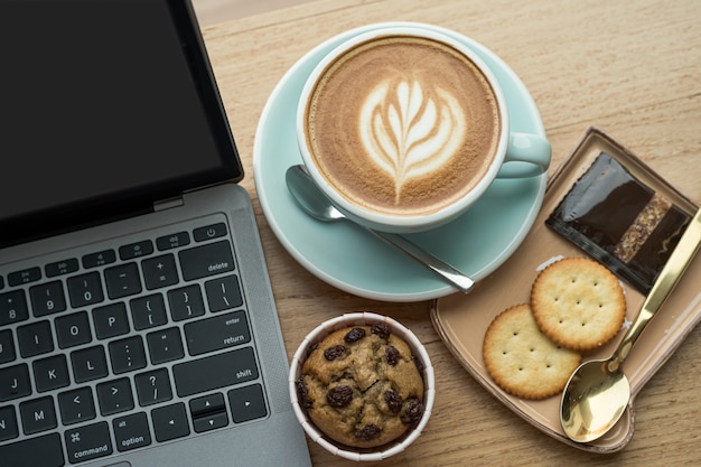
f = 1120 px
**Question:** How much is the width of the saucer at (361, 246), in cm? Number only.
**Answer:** 13.9

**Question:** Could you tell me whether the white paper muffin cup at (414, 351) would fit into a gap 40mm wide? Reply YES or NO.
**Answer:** NO.

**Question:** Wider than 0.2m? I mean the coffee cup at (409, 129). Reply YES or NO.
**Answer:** NO.

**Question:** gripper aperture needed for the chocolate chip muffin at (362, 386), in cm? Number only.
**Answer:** 5.8

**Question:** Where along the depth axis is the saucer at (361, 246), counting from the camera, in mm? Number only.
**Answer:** 554

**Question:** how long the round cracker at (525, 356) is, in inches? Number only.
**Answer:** 1.9

